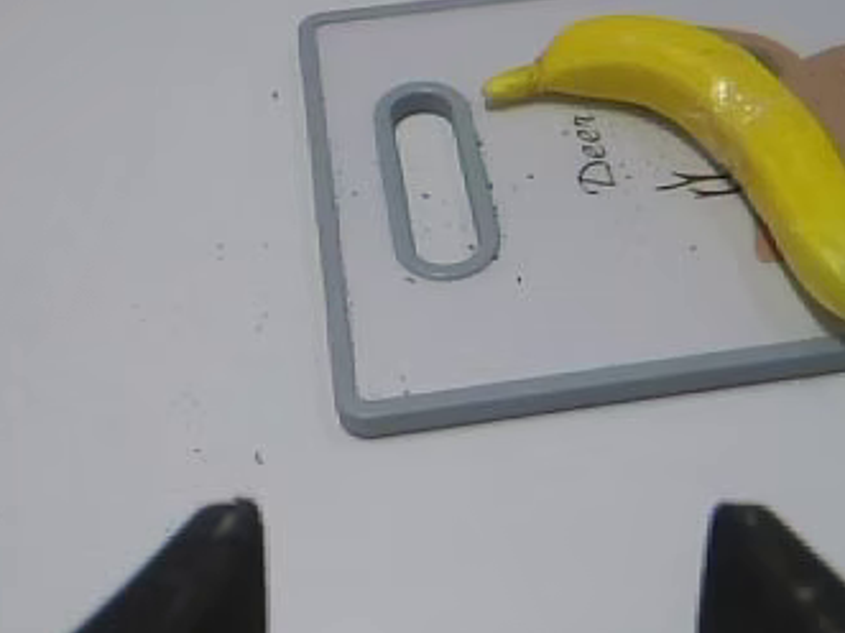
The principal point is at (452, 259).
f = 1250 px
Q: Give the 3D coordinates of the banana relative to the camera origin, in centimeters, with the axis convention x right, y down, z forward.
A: (8.2, -7.7, 50.0)
